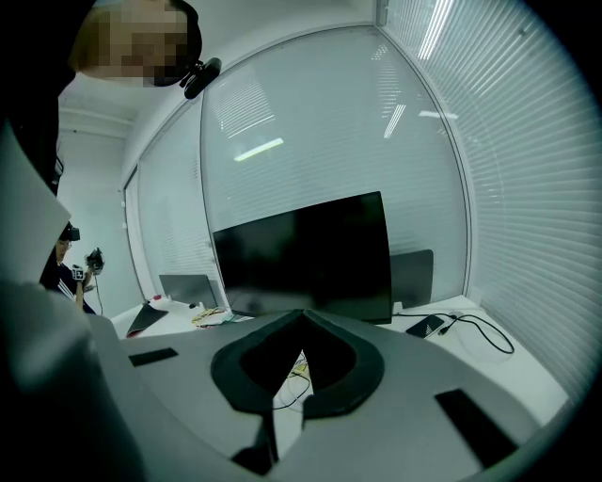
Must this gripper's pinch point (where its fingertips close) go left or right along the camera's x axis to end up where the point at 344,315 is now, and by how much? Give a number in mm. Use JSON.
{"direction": "right", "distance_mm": 129}

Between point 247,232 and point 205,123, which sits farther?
point 205,123

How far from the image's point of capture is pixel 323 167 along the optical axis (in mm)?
525

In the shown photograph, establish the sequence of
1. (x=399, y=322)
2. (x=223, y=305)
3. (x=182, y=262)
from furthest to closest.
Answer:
(x=182, y=262) → (x=223, y=305) → (x=399, y=322)

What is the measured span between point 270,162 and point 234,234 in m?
0.353

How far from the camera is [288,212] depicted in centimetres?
40.8

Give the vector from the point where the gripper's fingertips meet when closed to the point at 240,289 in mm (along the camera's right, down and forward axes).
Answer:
(-239, 145, 407)

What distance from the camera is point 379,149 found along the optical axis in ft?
1.499

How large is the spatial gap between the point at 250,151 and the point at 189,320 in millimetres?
1031

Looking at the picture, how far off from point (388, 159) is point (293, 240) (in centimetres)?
46.9

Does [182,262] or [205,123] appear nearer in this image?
[205,123]

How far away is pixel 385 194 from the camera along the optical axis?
18.86 inches

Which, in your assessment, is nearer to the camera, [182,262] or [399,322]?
[399,322]

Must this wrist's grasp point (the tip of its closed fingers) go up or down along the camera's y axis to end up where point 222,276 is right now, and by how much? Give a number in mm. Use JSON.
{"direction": "down", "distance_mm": 105}

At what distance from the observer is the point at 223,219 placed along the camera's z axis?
68.8cm

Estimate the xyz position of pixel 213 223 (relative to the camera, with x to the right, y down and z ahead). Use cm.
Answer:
(-50.2, -8.6, 71.2)

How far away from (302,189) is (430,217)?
1.716 ft

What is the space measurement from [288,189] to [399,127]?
0.532 meters

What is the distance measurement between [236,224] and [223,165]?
33.4cm

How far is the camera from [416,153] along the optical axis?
1.373 ft

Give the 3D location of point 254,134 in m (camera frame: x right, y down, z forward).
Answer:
(-0.238, -0.511, 0.581)

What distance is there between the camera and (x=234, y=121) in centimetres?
60.2

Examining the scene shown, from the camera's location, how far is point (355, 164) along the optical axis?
0.492 meters

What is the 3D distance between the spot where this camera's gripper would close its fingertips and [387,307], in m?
0.359

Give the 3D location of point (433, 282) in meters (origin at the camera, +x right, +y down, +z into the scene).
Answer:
(0.518, 0.176, 0.437)

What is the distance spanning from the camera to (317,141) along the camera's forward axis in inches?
20.28

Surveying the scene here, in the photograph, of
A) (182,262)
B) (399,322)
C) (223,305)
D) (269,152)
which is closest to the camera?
(399,322)
